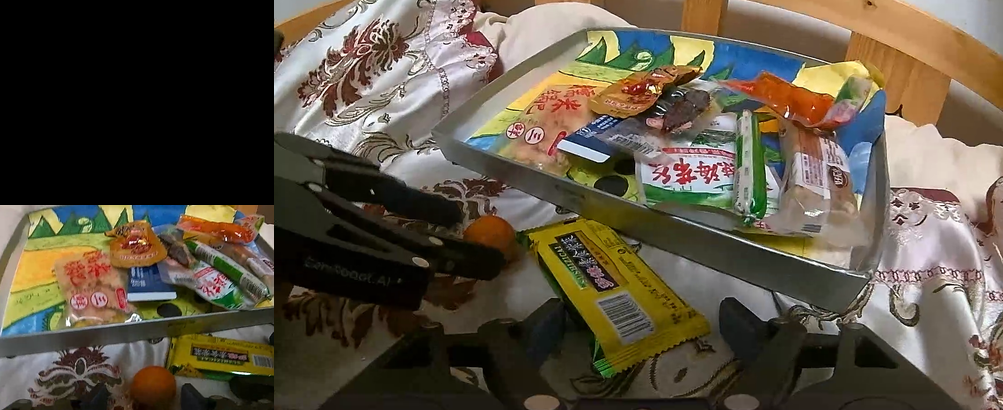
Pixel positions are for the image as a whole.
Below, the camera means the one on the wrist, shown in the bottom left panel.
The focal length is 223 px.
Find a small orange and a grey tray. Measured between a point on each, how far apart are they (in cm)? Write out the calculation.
Small orange: at (153, 388), depth: about 16.1 cm
Grey tray: at (112, 333), depth: about 18.7 cm
Offset in the image plane: about 5.3 cm
Depth offset = 18.7 - 16.1 = 2.6 cm
Distance = sqrt(offset in the image plane^2 + depth offset^2) = sqrt(5.3^2 + 2.6^2) = 5.9 cm
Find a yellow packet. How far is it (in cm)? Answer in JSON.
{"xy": [224, 357], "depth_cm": 18.6}
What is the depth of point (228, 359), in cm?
18.4
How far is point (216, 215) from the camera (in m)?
0.34
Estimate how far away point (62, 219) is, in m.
0.31
